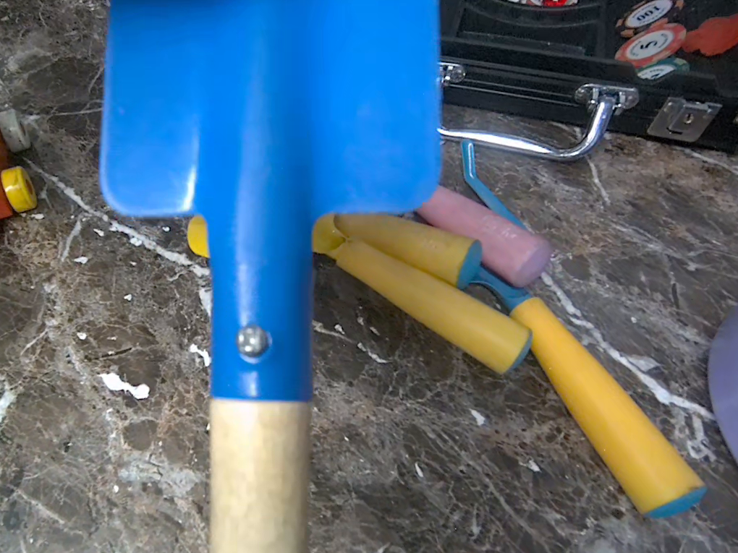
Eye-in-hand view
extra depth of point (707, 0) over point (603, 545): 23.5 centimeters
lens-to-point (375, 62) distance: 9.0 centimeters
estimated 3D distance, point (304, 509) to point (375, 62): 7.2 centimeters
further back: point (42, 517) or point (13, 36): point (13, 36)
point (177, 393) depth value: 23.7 centimeters
